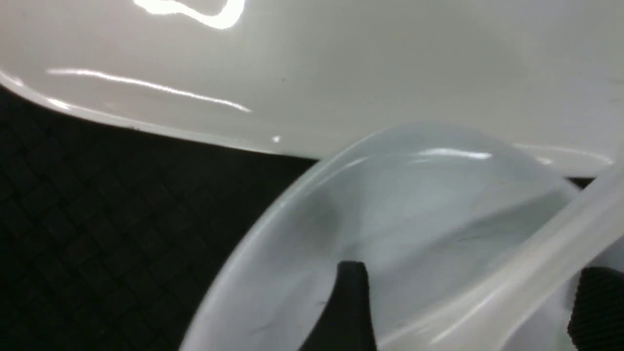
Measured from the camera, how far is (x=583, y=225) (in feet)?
0.38

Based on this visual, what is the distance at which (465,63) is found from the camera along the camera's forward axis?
135 millimetres

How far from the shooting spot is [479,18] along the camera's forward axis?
0.442 feet

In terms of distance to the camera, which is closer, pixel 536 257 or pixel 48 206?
pixel 536 257

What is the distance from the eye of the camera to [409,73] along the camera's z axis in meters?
0.14

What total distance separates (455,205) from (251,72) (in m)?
0.07

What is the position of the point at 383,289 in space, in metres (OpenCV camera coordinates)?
(0.021, 0.032, 0.131)

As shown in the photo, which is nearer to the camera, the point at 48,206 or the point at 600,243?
the point at 600,243

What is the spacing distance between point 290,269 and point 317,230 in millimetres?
14

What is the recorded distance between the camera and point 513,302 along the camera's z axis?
11.7cm

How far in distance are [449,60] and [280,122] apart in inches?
2.17

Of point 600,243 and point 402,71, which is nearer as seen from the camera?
point 600,243

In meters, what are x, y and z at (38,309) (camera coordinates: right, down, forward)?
(-0.088, 0.041, 0.142)

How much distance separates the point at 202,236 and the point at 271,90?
0.05 m

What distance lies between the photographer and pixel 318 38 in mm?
136

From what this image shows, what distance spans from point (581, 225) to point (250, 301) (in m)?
0.09

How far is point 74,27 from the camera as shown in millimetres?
129

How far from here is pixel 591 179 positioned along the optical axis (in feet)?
0.43

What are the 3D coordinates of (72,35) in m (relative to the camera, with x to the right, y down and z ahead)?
(-0.070, -0.043, 0.129)

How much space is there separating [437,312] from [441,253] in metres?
0.02

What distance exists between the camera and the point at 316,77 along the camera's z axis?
0.14 meters
